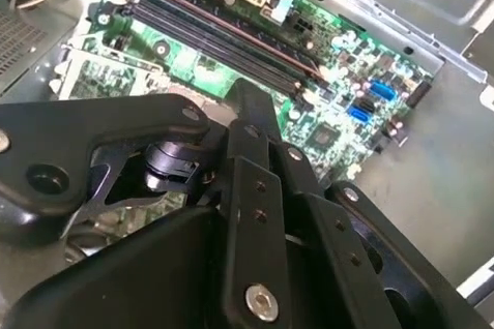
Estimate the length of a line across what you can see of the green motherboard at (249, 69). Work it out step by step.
Actual size ≈ 23.5 cm
Edges: (118, 6), (401, 143)
Size in the image = √((401 − 118)² + (143 − 6)²) = 314 px
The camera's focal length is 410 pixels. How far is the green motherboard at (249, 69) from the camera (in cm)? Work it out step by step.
Depth = focal length × actual size ÷ size in the image = 410 × 23.5 ÷ 314 = 30.7 cm
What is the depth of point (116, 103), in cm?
10.0
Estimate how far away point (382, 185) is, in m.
0.320
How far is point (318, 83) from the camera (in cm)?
29.2
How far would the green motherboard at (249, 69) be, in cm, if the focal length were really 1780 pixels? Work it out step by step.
Depth = focal length × actual size ÷ size in the image = 1780 × 23.5 ÷ 314 = 133.2 cm
